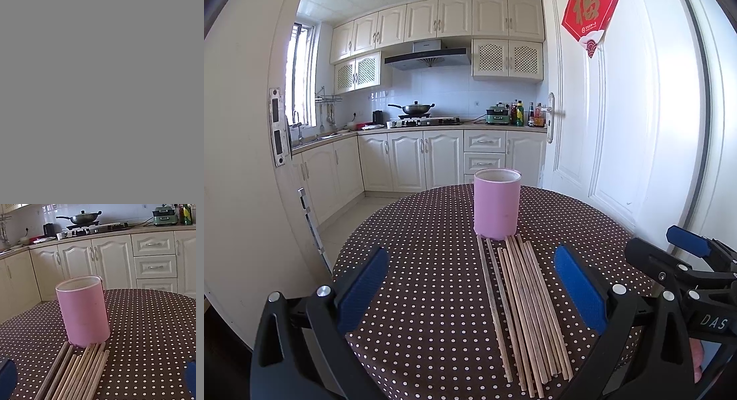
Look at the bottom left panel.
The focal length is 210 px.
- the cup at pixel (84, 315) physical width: 7 cm
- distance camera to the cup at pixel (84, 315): 31 cm
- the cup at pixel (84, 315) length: 12 cm
